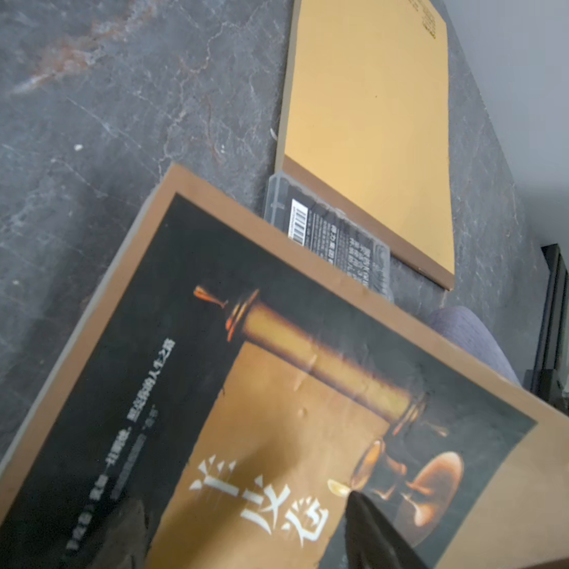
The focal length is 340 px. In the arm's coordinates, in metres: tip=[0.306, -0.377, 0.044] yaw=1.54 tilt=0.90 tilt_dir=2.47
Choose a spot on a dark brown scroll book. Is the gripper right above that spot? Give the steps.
Dark brown scroll book: at (245, 391)
Spot straight below the gripper: (242, 503)
Gap right in the image ≈ -0.004 m
Gap up in the image ≈ 0.029 m
Image right, in the arm's axes = (cos(yaw), sin(yaw)) = (cos(1.54), sin(1.54)) = (0.031, 1.000)
Image up, in the arm's axes = (-sin(yaw), cos(yaw)) = (-1.000, 0.031)
Move = gap right · image right + gap up · image up = -0.004 · (0.031, 1.000) + 0.029 · (-1.000, 0.031) = (-0.029, -0.003) m
Target = tip + move = (0.306, -0.377) + (-0.029, -0.003) = (0.277, -0.380) m
Length of the move = √((-0.029)² + (-0.003)²) = 0.029 m
Lined up (within 0.02 m)? 0.029 ≥ 0.02, so no
